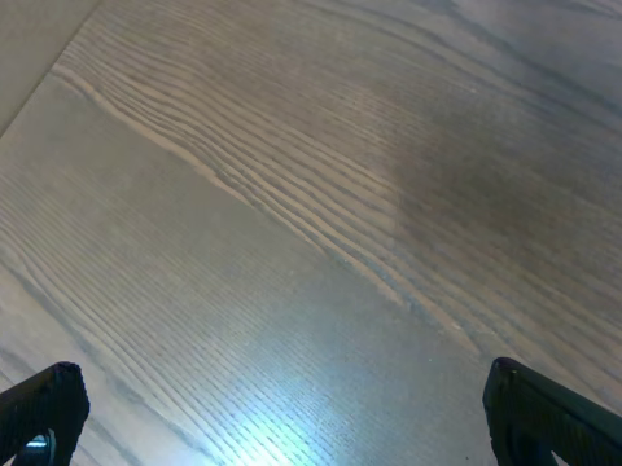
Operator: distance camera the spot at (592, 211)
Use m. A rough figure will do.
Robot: 0.33
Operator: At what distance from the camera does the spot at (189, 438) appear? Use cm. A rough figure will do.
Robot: 34
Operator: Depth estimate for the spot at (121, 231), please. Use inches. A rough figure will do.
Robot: 15
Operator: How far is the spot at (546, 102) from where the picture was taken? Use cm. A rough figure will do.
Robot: 35
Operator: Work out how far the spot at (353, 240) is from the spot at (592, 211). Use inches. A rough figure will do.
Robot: 7
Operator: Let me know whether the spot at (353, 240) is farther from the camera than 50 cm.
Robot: No
